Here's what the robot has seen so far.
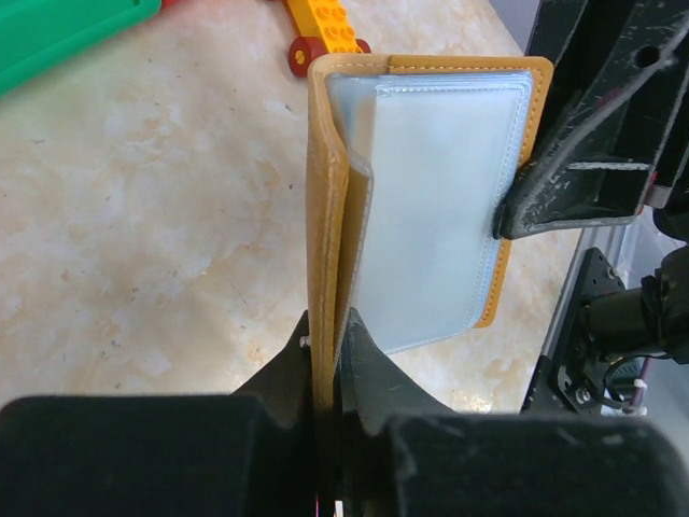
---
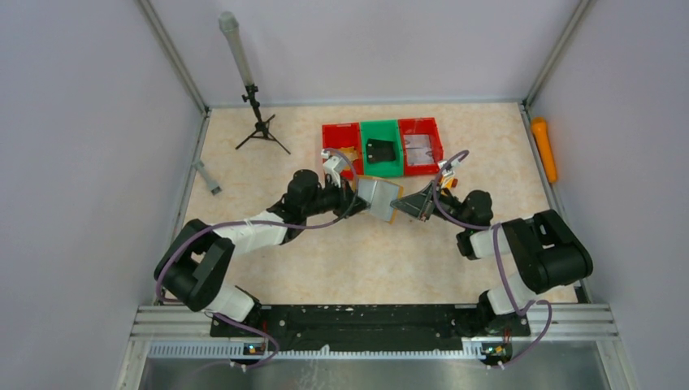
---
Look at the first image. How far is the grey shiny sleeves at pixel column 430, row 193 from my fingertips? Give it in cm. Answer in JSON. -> {"value_cm": 5.0}
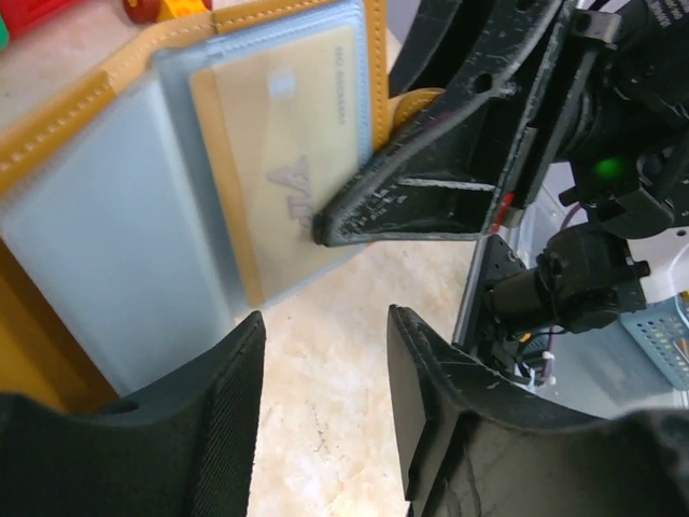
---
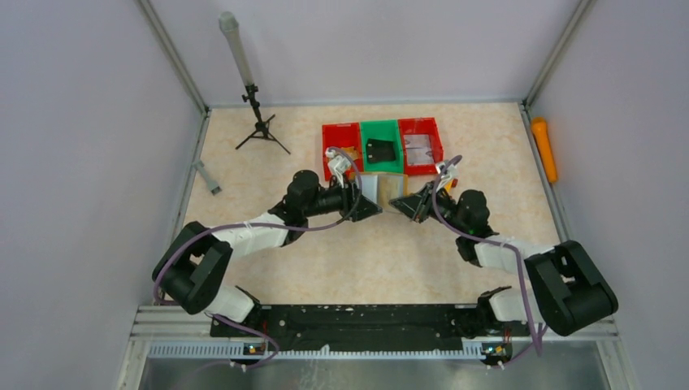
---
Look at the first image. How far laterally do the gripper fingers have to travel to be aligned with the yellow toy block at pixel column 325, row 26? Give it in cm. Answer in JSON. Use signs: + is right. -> {"right_cm": -0.6}
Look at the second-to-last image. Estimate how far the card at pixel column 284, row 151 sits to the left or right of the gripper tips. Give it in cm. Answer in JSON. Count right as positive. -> {"right_cm": -1.5}
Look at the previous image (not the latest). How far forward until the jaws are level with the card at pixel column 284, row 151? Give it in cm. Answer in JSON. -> {"value_cm": 3.7}
